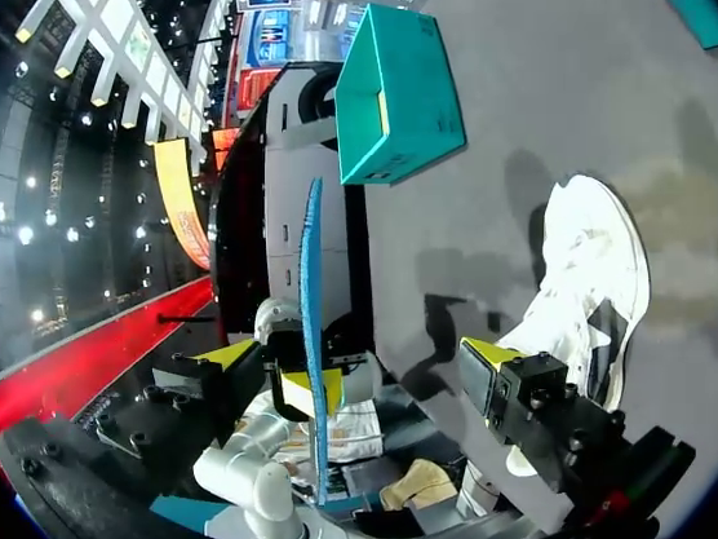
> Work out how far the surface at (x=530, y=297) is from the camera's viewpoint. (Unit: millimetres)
309 mm
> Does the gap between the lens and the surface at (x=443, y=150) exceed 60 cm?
no
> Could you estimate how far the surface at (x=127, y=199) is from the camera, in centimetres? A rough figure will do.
439 cm
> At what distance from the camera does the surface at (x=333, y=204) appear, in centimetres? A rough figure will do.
262 cm
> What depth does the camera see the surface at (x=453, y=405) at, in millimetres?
510 mm
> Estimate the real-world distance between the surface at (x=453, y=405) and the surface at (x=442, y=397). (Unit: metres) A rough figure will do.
0.05 m
